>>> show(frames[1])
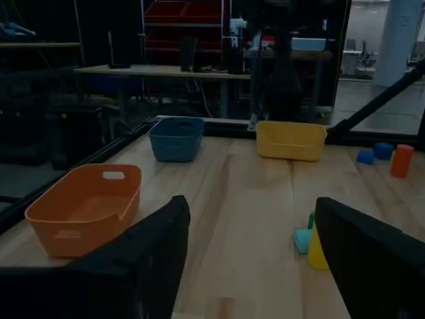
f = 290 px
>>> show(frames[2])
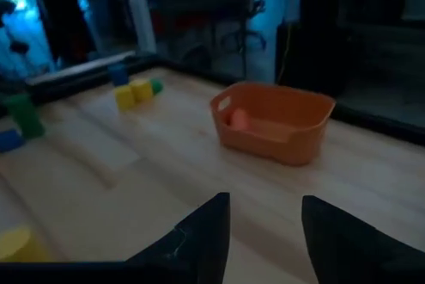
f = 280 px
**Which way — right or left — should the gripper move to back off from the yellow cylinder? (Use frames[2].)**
Right

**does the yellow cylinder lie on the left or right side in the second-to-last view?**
Right

